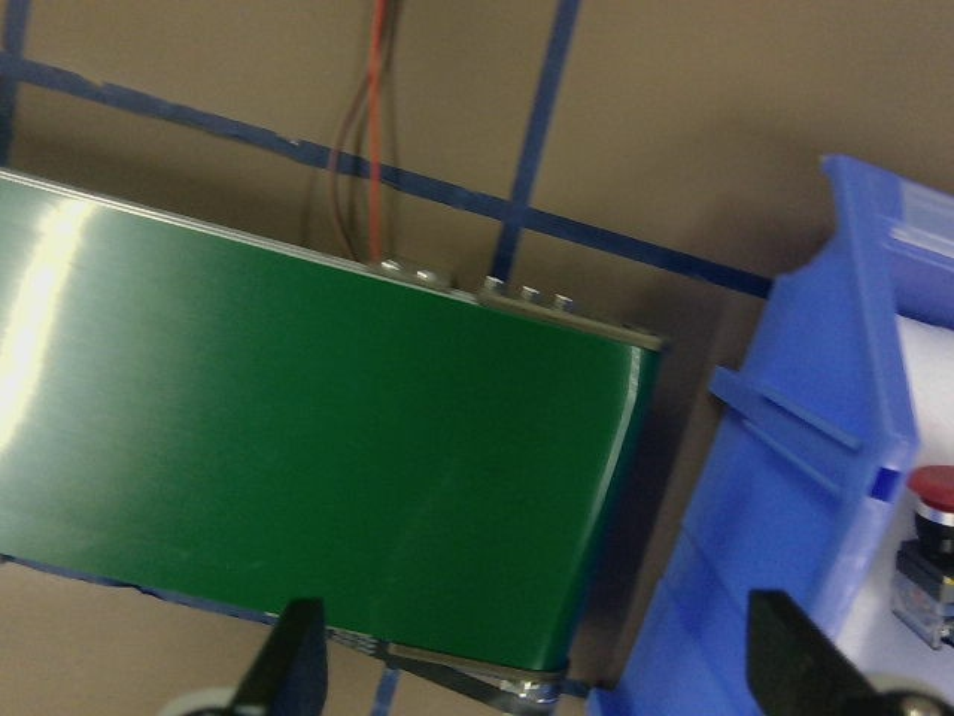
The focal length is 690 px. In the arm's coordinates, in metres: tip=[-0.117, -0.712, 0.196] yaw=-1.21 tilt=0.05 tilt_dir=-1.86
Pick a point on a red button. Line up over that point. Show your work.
Red button: pixel (932, 484)
Spot straight below the gripper: (496, 456)
Offset right in the image ≈ 0.200 m
Offset up in the image ≈ -0.026 m
Image right, in the arm's axes = (cos(yaw), sin(yaw)) = (cos(-1.21), sin(-1.21)) = (0.353, -0.936)
Image up, in the arm's axes = (-sin(yaw), cos(yaw)) = (0.936, 0.353)
Move = offset right * image right + offset up * image up = 0.200 * (0.353, -0.936) + (-0.026) * (0.936, 0.353) = (0.046, -0.196) m
Goal = tip + move = (-0.117, -0.712) + (0.046, -0.196) = (-0.071, -0.908) m
Length of the move = sqrt(0.046^2 + (-0.196)^2) = 0.201 m
Already lined up (within 0.02 m)? 0.201 >= 0.02, so no
